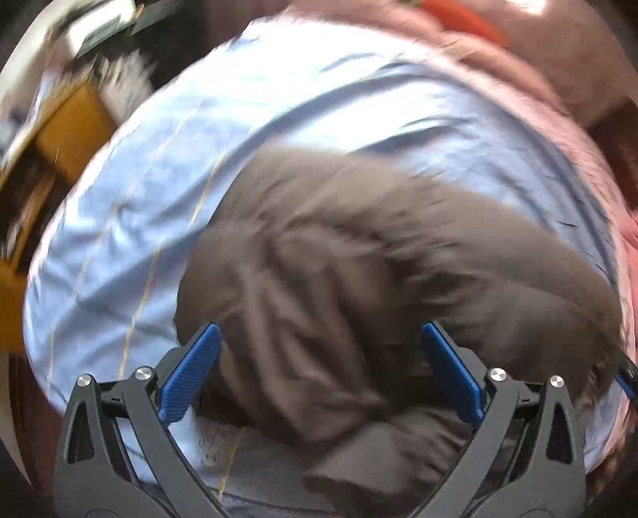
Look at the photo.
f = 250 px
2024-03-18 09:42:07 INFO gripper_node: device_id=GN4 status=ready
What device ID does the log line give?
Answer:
The device ID is GN4.
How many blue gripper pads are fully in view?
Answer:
Two pads
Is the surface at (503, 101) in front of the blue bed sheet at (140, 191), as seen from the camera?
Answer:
no
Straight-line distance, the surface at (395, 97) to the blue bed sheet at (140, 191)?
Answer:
about 44.4 cm
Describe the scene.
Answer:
A dark brown, puffy piece of fabric lies bunched up on a light blue sheet with yellowish lines. Pink fabric surrounds part of the sheet, and wooden furniture stands at the left. Two dark gripper fingers with blue pads reach in from the bottom.
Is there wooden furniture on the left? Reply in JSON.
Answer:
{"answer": "yes"}
